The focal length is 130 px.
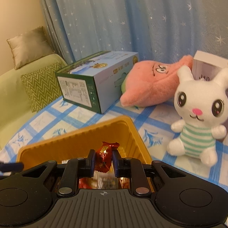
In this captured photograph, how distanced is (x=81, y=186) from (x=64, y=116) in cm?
27.4

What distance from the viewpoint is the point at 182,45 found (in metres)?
0.436

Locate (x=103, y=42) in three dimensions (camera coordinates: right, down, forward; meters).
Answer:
(-0.058, -0.456, 0.746)

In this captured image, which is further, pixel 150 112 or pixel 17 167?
pixel 150 112

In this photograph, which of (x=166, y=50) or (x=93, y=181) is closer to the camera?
(x=93, y=181)

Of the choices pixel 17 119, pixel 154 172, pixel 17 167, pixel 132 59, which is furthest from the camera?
pixel 17 119

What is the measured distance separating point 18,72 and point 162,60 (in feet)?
3.925

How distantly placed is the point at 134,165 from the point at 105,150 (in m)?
0.057

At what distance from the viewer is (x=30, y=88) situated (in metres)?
0.952

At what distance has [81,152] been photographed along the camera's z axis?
280mm

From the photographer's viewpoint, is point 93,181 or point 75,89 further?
point 75,89

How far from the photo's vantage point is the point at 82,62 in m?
0.450

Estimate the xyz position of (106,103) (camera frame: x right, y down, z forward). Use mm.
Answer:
(-24, -33, 403)

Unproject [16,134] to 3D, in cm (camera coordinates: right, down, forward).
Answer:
(-35.7, 7.0, 38.2)

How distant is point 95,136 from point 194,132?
20.0 centimetres

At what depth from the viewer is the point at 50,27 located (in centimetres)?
105.3

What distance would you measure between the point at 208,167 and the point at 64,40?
1.368 m

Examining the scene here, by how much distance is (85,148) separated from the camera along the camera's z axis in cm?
27.6

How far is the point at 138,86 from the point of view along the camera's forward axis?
0.330 m

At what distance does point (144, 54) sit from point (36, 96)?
92.5 centimetres

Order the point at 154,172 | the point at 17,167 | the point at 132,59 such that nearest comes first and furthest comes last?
the point at 154,172 → the point at 17,167 → the point at 132,59

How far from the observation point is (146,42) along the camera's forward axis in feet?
1.811

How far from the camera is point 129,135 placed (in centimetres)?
24.4
